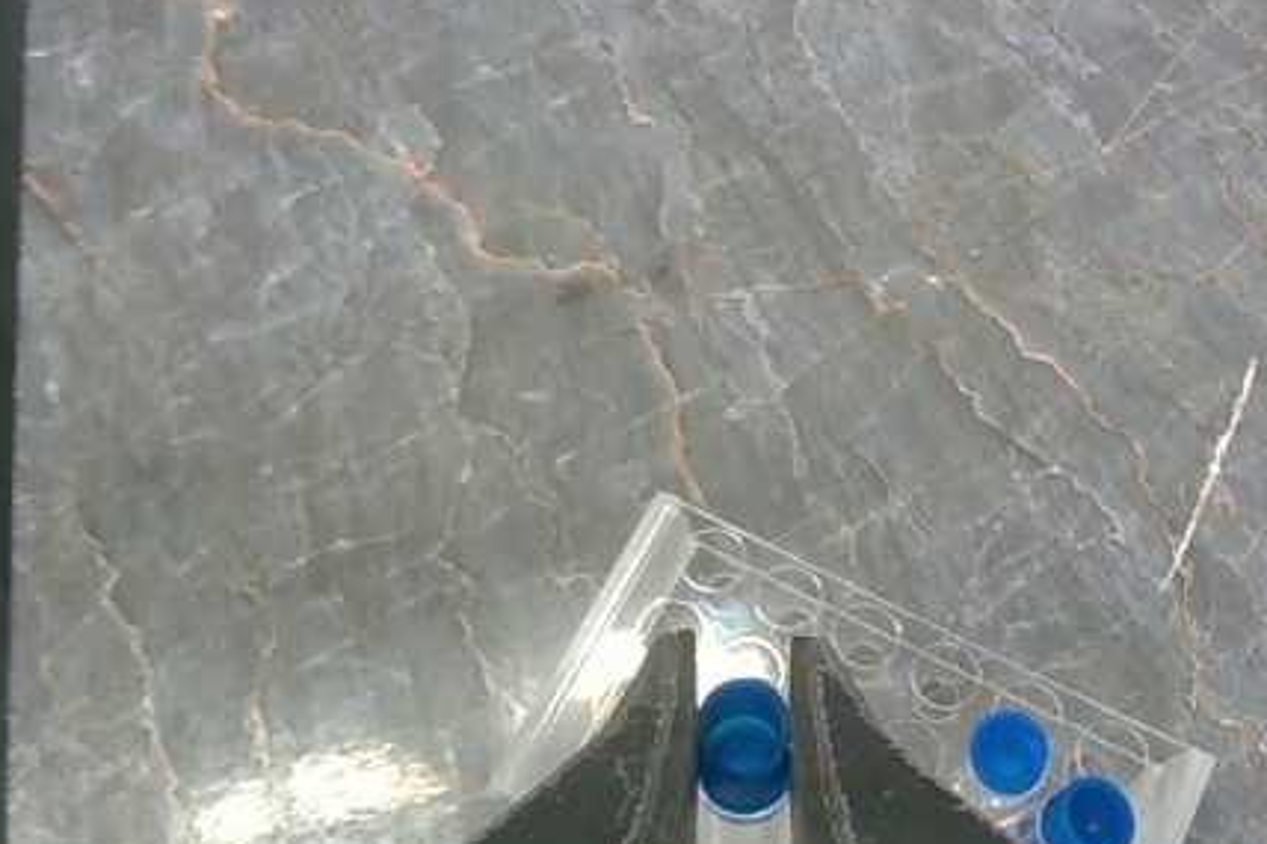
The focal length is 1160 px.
**Question:** What's the blue cap at (1010, 750)'s width? Reply in plain English.
**Answer:** The blue cap at (1010, 750) is approximately 1.3 centimetres in width.

**Question:** i need the depth for the blue cap at (1010, 750)
Reply in plain English.
**Answer:** The depth at the blue cap at (1010, 750) is 18.9 centimetres.

